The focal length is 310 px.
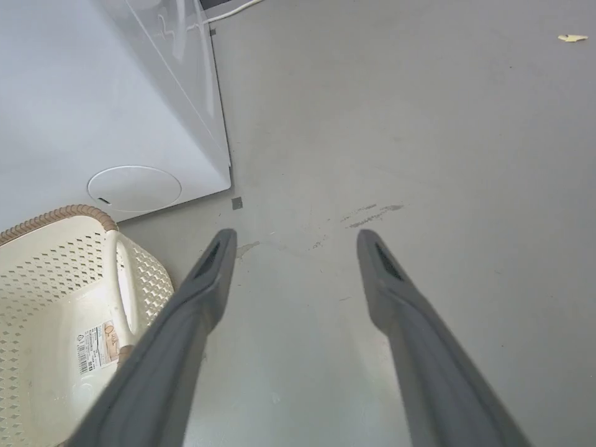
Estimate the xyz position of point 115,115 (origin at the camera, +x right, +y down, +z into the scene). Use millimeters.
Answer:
(-176, -105, 284)

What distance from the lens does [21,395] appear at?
38.6 centimetres

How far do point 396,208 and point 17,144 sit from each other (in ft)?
1.459

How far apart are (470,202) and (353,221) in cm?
15.8

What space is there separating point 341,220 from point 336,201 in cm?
3.1

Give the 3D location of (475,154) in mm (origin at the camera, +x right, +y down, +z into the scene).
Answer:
(255, -100, 443)

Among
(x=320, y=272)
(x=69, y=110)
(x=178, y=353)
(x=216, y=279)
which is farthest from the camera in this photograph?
(x=320, y=272)

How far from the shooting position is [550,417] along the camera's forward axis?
315 millimetres

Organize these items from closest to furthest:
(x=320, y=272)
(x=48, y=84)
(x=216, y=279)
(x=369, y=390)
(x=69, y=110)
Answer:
(x=216, y=279), (x=48, y=84), (x=69, y=110), (x=369, y=390), (x=320, y=272)

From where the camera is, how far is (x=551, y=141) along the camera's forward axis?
16.97 inches

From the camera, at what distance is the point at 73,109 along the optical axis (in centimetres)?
26.6

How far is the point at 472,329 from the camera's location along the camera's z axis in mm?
358

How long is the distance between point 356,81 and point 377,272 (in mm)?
518

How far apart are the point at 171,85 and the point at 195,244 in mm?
229

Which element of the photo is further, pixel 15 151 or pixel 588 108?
pixel 588 108

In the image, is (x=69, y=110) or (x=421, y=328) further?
(x=69, y=110)

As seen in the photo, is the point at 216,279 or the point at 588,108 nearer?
the point at 216,279

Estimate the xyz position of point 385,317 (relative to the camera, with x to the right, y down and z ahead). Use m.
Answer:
(0.024, 0.026, 0.086)

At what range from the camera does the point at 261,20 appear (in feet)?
2.097

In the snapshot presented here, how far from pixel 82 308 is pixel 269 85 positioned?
485 millimetres

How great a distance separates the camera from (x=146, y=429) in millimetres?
51

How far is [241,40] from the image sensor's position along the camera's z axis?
627 mm

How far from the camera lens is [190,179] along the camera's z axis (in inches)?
15.89
